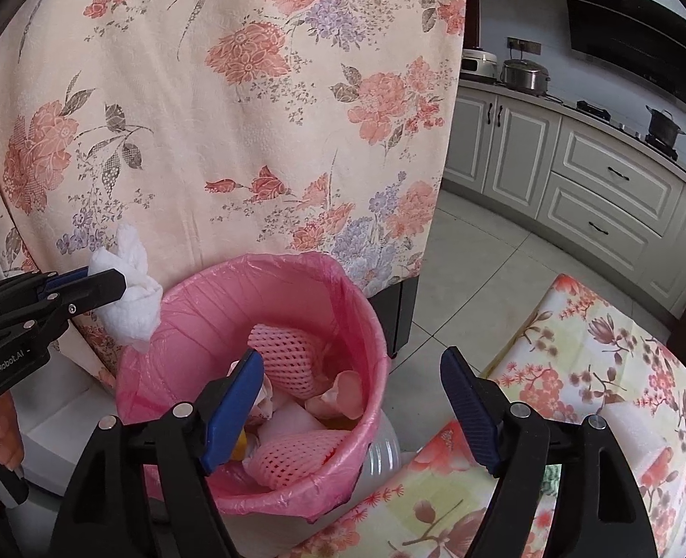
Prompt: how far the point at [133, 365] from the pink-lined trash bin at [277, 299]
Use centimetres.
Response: 17.1 cm

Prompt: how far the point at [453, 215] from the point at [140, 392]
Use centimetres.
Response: 169.1 cm

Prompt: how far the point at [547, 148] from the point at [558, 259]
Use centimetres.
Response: 60.3 cm

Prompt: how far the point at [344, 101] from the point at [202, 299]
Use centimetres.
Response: 29.2 cm

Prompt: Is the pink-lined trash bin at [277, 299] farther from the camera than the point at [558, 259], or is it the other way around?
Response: the point at [558, 259]

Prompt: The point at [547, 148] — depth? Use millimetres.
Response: 1083 mm

